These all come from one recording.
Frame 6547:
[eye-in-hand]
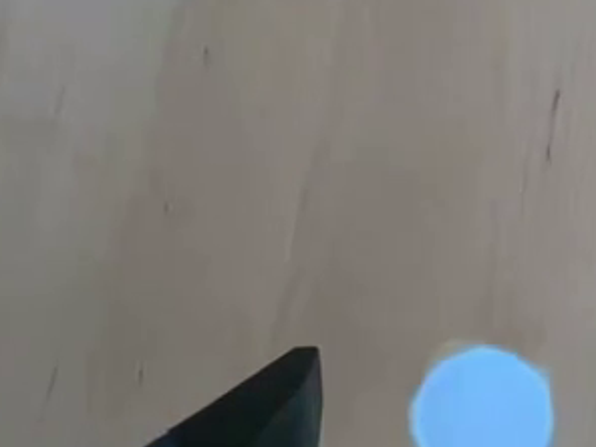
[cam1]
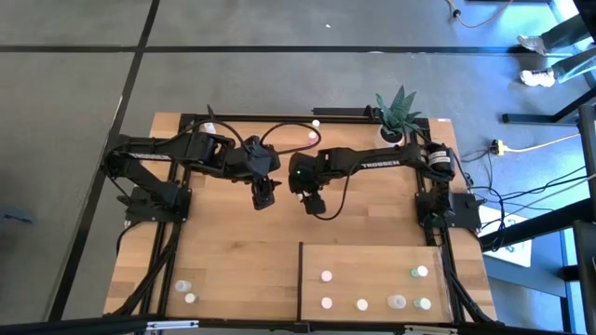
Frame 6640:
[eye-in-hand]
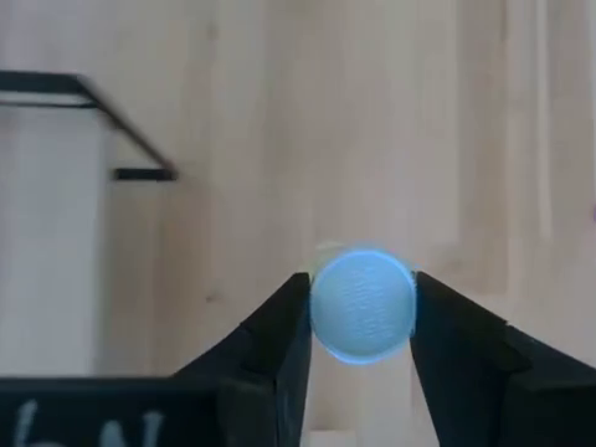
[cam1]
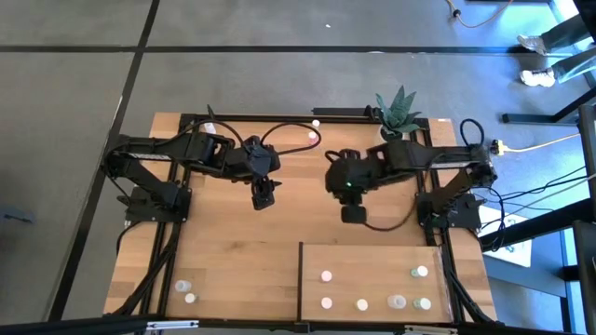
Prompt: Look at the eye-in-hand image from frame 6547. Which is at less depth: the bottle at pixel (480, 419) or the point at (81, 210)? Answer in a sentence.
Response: The bottle at pixel (480, 419) is nearer the lens.

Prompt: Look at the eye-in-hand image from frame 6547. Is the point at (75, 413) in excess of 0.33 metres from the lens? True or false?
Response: false

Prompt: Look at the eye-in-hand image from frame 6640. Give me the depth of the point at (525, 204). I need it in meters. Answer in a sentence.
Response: That's 0.381 metres.

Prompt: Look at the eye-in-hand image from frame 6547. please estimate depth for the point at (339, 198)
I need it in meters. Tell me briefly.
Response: 0.188 metres.

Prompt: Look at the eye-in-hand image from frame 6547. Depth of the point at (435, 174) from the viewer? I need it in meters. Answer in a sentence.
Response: I'd say 0.183 metres.

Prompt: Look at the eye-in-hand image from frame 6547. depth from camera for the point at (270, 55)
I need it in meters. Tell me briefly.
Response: Around 0.197 metres.

